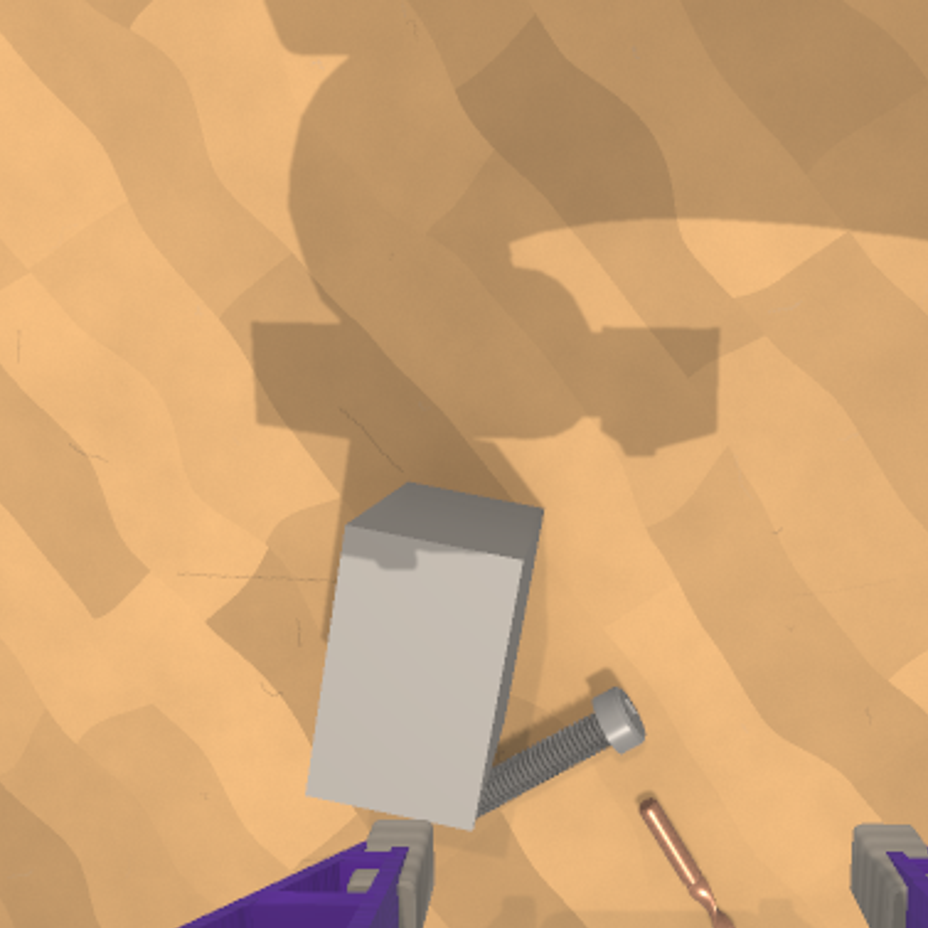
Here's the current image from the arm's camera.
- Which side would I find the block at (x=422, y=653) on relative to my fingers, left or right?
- left
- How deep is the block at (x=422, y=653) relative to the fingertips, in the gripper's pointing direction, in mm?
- approx. 80 millimeters
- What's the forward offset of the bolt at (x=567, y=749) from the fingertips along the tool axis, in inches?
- approx. 5.0 inches
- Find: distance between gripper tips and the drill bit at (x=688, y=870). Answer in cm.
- approx. 16.3 centimeters
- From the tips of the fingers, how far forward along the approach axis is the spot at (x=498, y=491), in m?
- approx. 0.141 meters
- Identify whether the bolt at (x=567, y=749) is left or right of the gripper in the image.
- left
